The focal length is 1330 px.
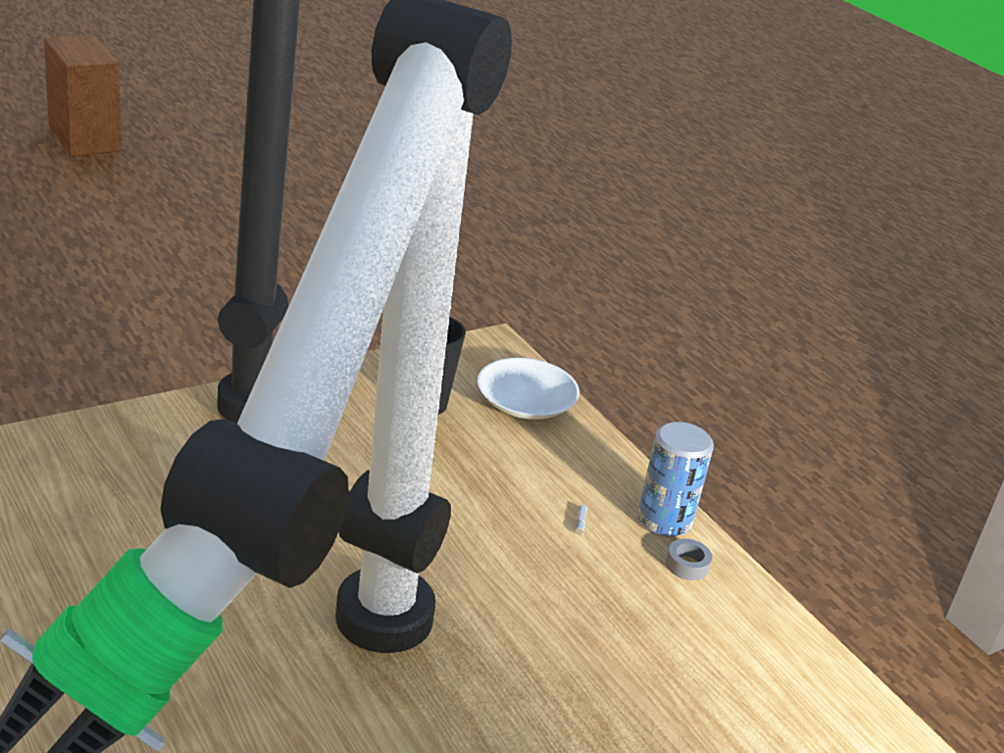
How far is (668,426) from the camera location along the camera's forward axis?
1.51m

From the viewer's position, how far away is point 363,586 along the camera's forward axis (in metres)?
1.31

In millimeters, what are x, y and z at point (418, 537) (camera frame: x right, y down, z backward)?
(-78, 151, -1241)

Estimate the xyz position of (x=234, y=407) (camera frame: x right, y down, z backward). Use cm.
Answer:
(-32.0, 3.7, -159.2)

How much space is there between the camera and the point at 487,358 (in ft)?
5.93

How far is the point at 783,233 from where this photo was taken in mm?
4381

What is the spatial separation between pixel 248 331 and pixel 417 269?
19.40 inches

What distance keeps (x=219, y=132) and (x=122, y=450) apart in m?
3.11

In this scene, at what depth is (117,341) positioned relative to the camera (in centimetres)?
333.6

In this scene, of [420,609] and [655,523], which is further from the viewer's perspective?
[655,523]

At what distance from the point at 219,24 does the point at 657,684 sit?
14.946ft

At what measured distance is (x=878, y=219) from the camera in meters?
4.58

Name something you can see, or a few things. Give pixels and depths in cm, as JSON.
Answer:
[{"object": "can", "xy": [675, 478], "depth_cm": 148.5}]

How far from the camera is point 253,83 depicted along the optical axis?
4.563 feet

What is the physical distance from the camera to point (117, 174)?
411.4 cm

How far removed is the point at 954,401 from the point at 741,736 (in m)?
2.55

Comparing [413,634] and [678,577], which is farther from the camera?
[678,577]

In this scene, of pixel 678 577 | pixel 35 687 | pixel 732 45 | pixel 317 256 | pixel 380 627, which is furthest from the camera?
pixel 732 45
